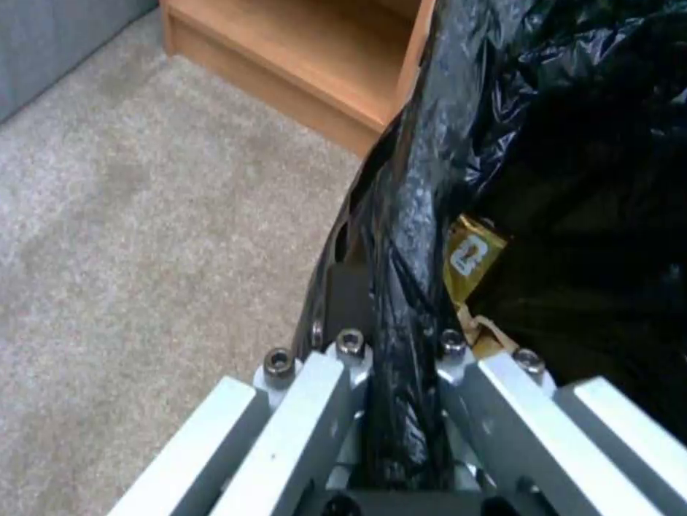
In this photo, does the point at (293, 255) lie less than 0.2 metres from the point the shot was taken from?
no

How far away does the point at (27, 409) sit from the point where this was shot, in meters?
0.320

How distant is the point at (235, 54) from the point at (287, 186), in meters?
0.194

